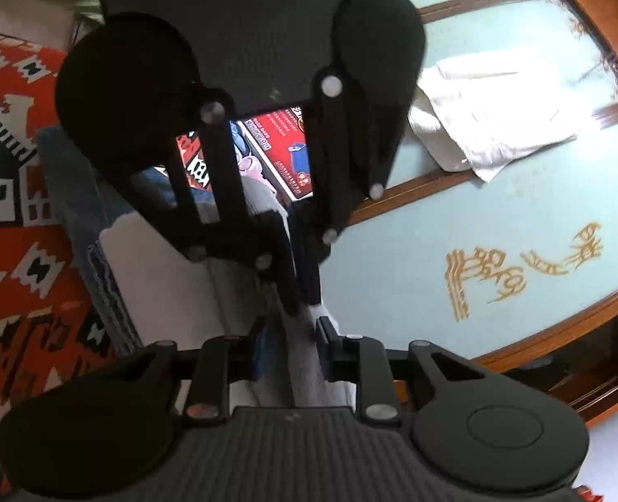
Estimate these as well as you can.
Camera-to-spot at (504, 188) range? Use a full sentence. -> The spot at (504, 188) sits 106.4 cm from the camera.
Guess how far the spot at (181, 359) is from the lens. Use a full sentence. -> From the lens, the spot at (181, 359) is about 8.2 cm away.
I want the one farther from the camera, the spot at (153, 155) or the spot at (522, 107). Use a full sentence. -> Of the spot at (153, 155) and the spot at (522, 107), the camera is farther from the spot at (522, 107).
